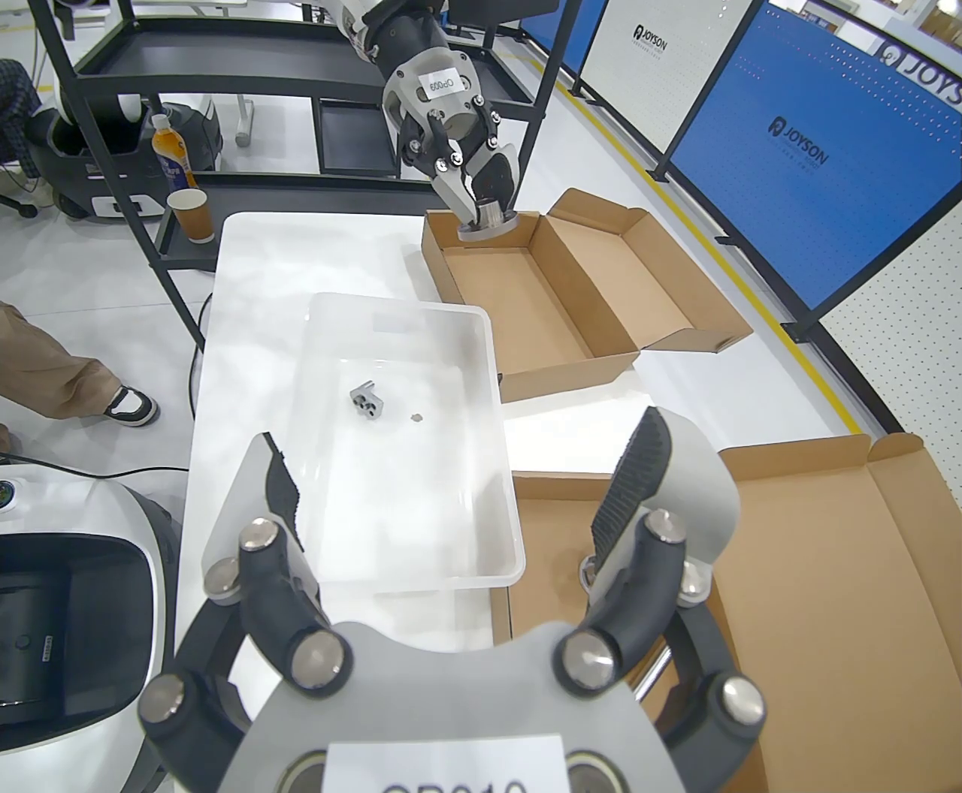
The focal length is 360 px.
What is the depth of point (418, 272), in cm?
55.8
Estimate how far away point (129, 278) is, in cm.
124.7
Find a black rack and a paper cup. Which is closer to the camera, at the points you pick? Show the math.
Black rack: pixel (224, 76), depth ≈ 55.7 cm
Paper cup: pixel (189, 215), depth ≈ 75.0 cm
Compare the depths: 55.7 < 75.0
Closer: black rack
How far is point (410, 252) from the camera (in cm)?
57.7
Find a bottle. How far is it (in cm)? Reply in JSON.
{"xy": [168, 152], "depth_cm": 73.9}
